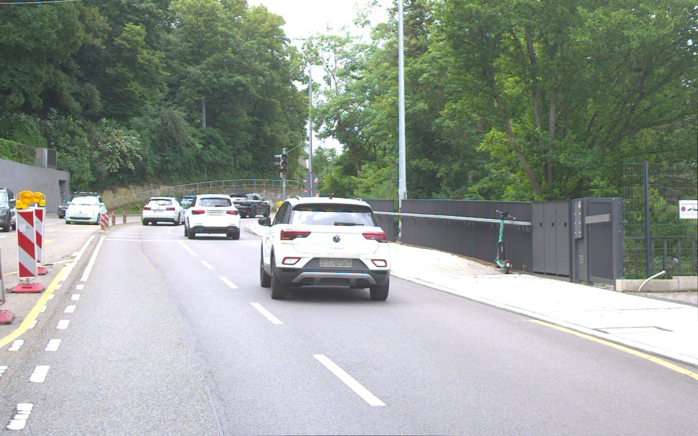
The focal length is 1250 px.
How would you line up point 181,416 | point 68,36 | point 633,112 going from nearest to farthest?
point 181,416 < point 633,112 < point 68,36

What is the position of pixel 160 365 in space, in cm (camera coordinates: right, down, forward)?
(-166, 135, 1111)

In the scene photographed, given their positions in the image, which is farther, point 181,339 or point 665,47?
point 665,47

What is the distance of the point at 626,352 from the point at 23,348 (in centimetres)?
621

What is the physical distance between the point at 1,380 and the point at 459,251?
2188 centimetres

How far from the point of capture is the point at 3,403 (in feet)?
29.9

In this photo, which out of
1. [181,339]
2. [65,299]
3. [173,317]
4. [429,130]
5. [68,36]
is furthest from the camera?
[68,36]

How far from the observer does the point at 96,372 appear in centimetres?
1069

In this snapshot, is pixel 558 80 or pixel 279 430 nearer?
pixel 279 430

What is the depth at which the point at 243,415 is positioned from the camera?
28.6ft

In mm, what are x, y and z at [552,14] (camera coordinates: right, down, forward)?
(4207, -4056, 25535)

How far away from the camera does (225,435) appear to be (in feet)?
26.5

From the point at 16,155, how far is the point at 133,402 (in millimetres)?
68174

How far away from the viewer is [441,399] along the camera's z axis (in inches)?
382

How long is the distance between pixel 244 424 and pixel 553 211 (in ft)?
53.7

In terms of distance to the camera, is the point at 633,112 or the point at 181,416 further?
the point at 633,112

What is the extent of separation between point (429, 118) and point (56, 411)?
123 feet

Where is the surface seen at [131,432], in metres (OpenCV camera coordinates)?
(-1.40, 1.42, 8.09)

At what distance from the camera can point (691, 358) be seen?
493 inches

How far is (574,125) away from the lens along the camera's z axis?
26.8 metres

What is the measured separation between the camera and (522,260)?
26052 mm

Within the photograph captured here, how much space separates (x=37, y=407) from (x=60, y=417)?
36 cm

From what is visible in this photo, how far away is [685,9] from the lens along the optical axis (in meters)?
23.3
